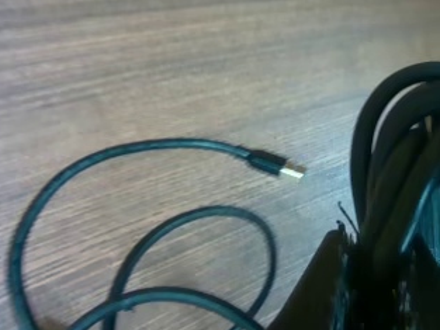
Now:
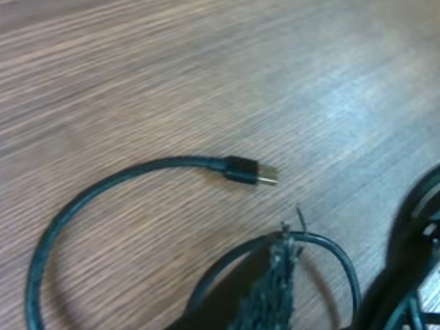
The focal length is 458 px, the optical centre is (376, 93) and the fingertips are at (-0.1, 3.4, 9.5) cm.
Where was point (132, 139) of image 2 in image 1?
[142, 116]
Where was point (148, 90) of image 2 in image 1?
[162, 81]
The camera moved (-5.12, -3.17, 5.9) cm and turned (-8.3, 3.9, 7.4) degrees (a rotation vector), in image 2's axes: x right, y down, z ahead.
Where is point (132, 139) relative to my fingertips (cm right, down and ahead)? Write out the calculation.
Same point in image 1: (142, 116)
Lens distortion: small
With the camera's turn undone = (142, 116) rotated by (8.3, -3.9, -7.4) degrees = (102, 82)
Disparity in y = 82 − 139 = -57 px
Pixels from centre = 82 − 93 = -11 px
Depth = (focal length × move down − pixels from centre × move ahead) ÷ disparity = (458 × (-3.17) − (-11) × 5.9) ÷ (-57) = (-1451.86 − (-64.9)) ÷ (-57) = -1386.96 ÷ (-57) = 24.3 cm
Right of the camera = (x − centre x) × depth ÷ focal length = (132 − 376) × 24.3 ÷ 458 = -12.9 cm
Down from the camera = (y − centre y) × depth ÷ focal length = (139 − 93) × 24.3 ÷ 458 = 2.4 cm
From the fingertips = (right, down, depth) − fingertips = (-12.9, 2.4, 24.3) − (-0.1, 3.4, 9.5) = (-12.8, -1.0, 14.8) cm
Would the fingertips close on that exact spot? no
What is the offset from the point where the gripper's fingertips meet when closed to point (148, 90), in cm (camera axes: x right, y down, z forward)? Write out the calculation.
Same point in image 1: (162, 81)
Lens distortion: small
With the camera's turn undone = (162, 81) rotated by (8.3, -3.9, -7.4) degrees = (116, 44)
Disparity in y = 44 − 90 = -46 px
Pixels from centre = 44 − 93 = -49 px
Depth = (focal length × move down − pixels from centre × move ahead) ÷ disparity = (458 × (-3.17) − (-49) × 5.9) ÷ (-46) = (-1451.86 − (-289.1)) ÷ (-46) = -1162.76 ÷ (-46) = 25.3 cm
Right of the camera ≈ -12.8 cm
Down from the camera ≈ -0.2 cm
From the fingertips = (right, down, depth) − fingertips = (-12.8, -0.2, 25.3) − (-0.1, 3.4, 9.5) = (-12.7, -3.6, 15.8) cm
Would the fingertips close on that exact spot? no
